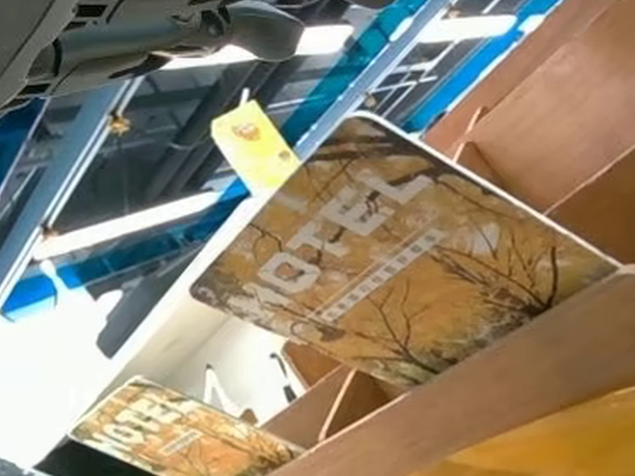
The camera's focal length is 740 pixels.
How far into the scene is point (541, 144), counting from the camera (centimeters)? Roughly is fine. 20
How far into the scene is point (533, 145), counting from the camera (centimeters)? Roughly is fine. 21
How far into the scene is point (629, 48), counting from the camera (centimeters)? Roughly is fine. 18
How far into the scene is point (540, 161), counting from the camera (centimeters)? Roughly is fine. 21
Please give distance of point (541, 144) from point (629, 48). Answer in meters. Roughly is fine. 0.03
